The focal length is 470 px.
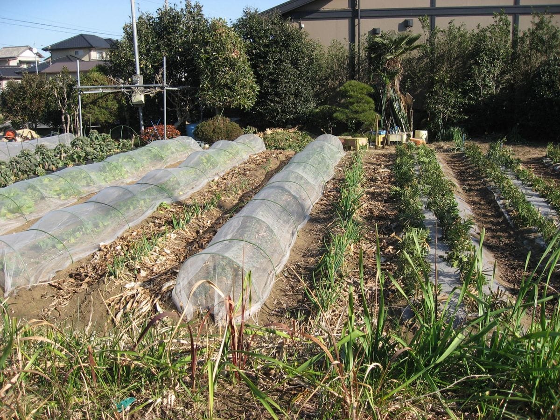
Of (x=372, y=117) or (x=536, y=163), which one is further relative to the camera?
(x=372, y=117)

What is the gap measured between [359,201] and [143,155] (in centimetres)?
465

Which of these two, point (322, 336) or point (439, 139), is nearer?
point (322, 336)

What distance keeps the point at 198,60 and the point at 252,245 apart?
9.64 metres

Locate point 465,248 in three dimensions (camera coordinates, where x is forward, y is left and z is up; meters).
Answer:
(4.66, -1.84, -0.38)

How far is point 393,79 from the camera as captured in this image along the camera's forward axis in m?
12.5

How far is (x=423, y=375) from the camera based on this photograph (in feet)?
7.97

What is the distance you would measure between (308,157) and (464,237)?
3.58m

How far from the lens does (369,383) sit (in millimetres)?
2432

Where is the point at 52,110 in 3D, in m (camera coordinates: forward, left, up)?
(15.43, 7.47, 3.26)

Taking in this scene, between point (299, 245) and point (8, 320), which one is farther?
point (299, 245)

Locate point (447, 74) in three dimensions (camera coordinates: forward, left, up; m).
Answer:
(13.02, -4.66, 3.76)

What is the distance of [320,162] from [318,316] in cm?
522

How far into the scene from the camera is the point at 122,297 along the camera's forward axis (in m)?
4.43

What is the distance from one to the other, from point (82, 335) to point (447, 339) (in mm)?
2342

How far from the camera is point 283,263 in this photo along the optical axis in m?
4.77

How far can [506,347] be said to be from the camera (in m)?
2.34

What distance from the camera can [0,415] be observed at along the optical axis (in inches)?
83.5

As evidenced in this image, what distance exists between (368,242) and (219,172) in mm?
4073

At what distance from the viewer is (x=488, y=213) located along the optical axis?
6.43 metres

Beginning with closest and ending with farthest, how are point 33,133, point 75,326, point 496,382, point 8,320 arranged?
1. point 496,382
2. point 8,320
3. point 75,326
4. point 33,133

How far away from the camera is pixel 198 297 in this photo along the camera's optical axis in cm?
395

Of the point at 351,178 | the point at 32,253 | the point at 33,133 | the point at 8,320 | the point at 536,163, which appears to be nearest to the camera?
the point at 8,320
